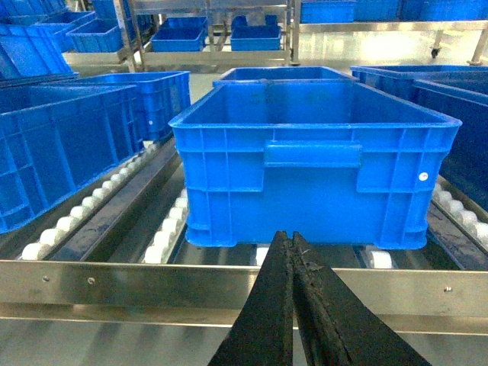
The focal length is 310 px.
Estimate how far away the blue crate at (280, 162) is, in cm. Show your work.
Real span ≈ 29.2 cm
Endpoints: (183, 161), (439, 165)
Span in the image = √((439 − 183)² + (165 − 161)²) = 256 px
Depth = focal length × real span ÷ span in the image = 310 × 29.2 ÷ 256 = 35.4 cm
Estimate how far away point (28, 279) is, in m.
0.368
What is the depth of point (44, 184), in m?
0.494
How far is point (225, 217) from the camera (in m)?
0.386
